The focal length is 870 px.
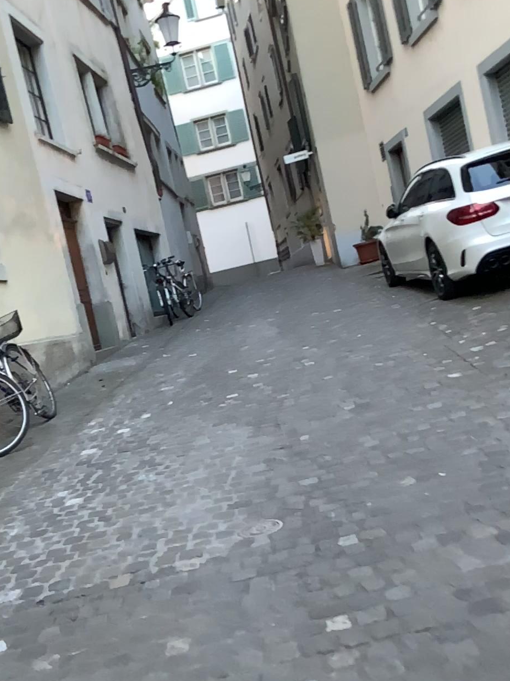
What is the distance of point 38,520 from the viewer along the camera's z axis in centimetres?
426

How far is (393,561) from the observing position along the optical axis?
2987 mm

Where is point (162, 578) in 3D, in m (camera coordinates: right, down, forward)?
(-0.35, 0.90, 3.27)

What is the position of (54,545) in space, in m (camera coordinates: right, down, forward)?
(-0.89, 0.91, 3.87)

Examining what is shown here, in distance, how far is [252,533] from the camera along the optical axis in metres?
3.54

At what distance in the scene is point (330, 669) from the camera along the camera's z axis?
7.90 feet

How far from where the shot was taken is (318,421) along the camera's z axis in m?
4.98

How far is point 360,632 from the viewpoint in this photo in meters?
2.57

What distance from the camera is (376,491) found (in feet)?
12.1

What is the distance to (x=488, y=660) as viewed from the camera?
89.4 inches

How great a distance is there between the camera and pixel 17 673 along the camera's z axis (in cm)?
277

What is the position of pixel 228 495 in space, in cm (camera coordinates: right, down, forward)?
(-13, 73, 406)
